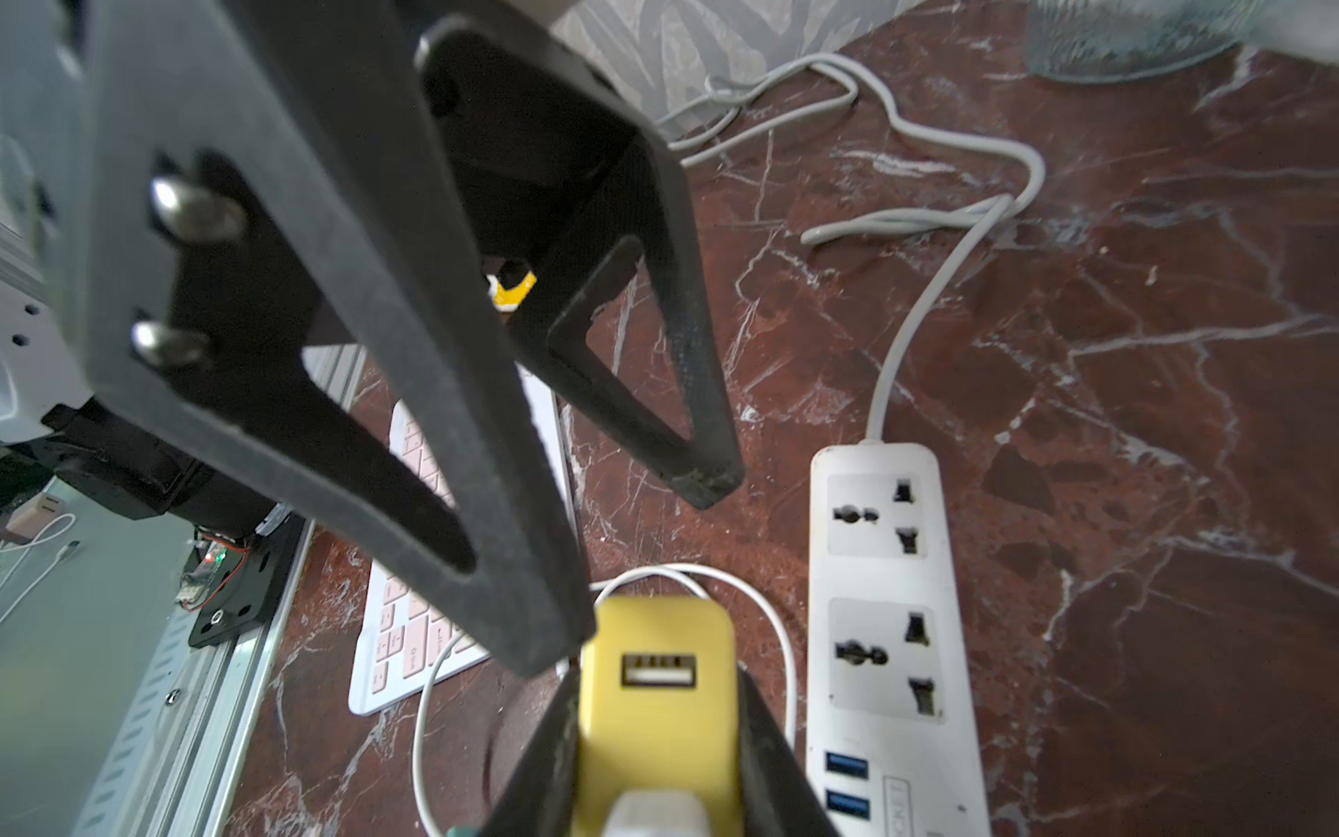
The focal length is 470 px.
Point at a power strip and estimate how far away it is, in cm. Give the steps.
Location: (895, 751)
Edge pixels: (808, 655), (961, 634)
Span in pixels = √((961 - 808)² + (655 - 634)²) = 154 px
Real span ≈ 5.0 cm
Distance from the camera = focal length × real span / span in pixels = 470 × 5.0 / 154 = 15.3 cm
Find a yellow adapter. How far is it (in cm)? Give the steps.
Location: (657, 658)
Edge pixels: (579, 716), (737, 716)
Span in pixels = 737 - 579 = 158 px
Real span ≈ 2.5 cm
Distance from the camera = focal length × real span / span in pixels = 470 × 2.5 / 158 = 7.4 cm
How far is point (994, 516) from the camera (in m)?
0.197
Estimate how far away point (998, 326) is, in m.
0.245
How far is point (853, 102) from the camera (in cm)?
41.7
